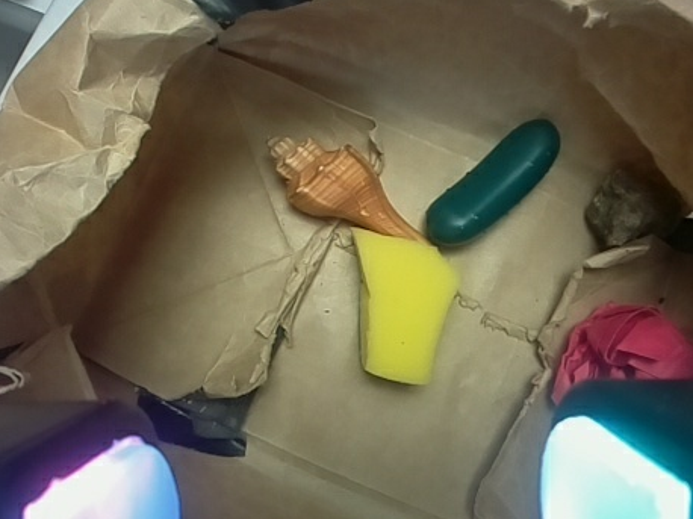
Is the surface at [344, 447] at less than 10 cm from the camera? no
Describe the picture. A gripper reaches into a torn brown paper bag containing an orange-brown shell, a yellow foam piece, a dark green capsule-shaped object, a greyish rock-like lump and a crumpled pinkish-red item.
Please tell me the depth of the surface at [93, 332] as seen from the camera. about 21.6 cm
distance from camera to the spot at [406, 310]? about 19.3 cm
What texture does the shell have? The shell has a ridged surface with a knobbly, stepped spire.
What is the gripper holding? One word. Nothing
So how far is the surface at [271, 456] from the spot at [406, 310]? about 8.7 cm
